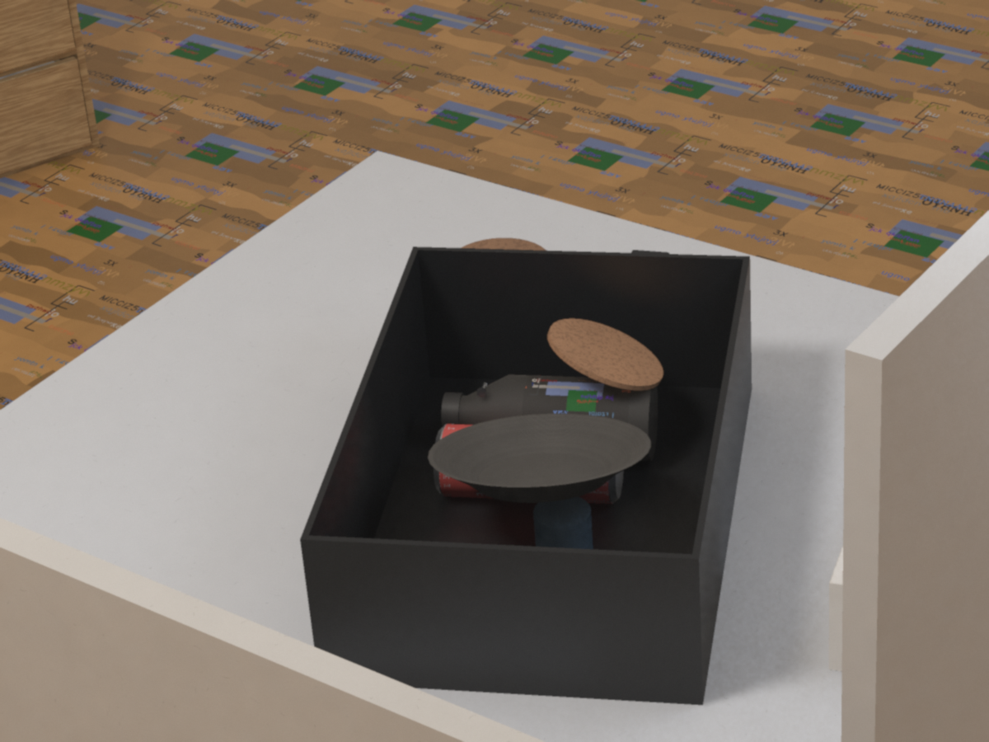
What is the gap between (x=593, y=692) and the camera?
1.695m

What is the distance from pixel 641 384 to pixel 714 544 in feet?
0.622

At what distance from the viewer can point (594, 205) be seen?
3547 millimetres

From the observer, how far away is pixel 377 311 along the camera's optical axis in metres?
2.135

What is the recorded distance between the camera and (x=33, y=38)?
143.62 inches

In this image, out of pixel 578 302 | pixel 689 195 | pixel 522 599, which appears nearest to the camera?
pixel 522 599

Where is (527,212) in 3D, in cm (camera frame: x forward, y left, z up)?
(226.0, -2.9, 14.0)

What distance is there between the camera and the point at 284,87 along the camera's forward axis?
392.2 centimetres

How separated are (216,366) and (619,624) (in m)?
0.545

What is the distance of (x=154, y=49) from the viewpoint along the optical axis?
4.070 meters

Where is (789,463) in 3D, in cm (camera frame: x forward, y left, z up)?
(191.0, -22.0, -6.9)

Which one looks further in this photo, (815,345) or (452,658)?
(815,345)

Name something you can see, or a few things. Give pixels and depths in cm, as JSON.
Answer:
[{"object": "coaster", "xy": [605, 354], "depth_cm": 190.1}, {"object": "plate", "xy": [540, 455], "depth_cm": 184.4}]

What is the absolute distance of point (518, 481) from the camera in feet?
5.890

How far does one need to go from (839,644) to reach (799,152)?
201.6cm

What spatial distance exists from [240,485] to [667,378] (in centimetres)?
34.3

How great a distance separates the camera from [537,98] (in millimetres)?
3835

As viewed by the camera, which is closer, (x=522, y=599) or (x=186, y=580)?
(x=522, y=599)
